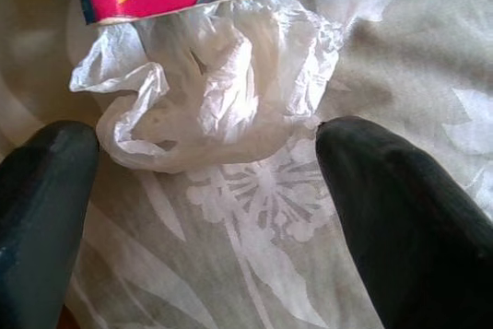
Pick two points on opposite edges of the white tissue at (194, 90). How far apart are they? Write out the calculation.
Real size ≈ 6.7 cm
Endpoints: (106, 109), (337, 60)
Apparent size = √((337 - 106)² + (109 - 60)²) = 236 px
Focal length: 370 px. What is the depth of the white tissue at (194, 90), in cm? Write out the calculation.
Distance from the camera = focal length × real size / apparent size = 370 × 6.7 / 236 = 10.5 cm
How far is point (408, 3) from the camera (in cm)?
12.1
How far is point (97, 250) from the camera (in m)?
0.137
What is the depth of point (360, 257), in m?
0.080
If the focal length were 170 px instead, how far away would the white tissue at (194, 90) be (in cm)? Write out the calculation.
Distance from the camera = focal length × real size / apparent size = 170 × 6.7 / 236 = 4.8 cm
